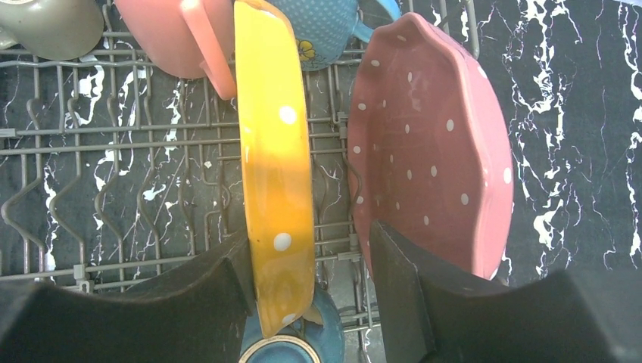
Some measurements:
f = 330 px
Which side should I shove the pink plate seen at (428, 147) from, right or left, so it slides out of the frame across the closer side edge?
left
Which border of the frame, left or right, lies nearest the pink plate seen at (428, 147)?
right
